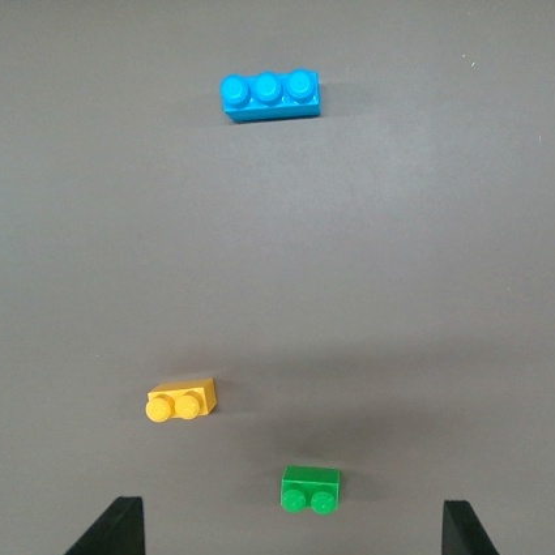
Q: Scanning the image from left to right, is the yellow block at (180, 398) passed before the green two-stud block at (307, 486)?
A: yes
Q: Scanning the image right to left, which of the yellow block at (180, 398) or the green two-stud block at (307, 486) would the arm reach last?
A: the yellow block
